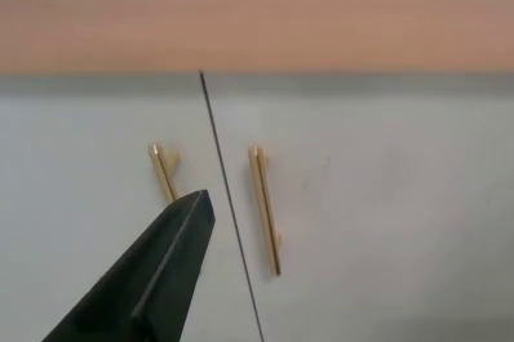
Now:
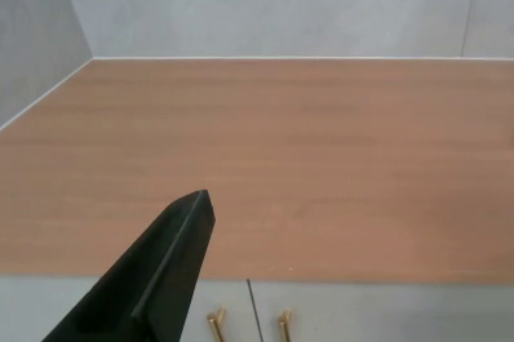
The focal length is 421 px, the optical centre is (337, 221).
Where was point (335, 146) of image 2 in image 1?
out of view
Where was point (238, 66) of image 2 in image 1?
out of view
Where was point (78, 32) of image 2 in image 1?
out of view
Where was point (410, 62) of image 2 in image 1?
out of view
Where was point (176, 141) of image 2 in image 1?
out of view
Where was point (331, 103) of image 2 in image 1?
out of view
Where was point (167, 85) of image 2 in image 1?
out of view
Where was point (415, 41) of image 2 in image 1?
out of view
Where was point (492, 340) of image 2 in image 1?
out of view
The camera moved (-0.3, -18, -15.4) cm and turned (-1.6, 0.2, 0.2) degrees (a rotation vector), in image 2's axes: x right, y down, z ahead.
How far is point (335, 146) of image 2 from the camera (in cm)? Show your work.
Same point in image 1: out of view, so can't triangulate
Depth ≈ 59.6 cm
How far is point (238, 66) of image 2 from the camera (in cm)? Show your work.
Same point in image 1: out of view, so can't triangulate
Depth ≈ 83.2 cm
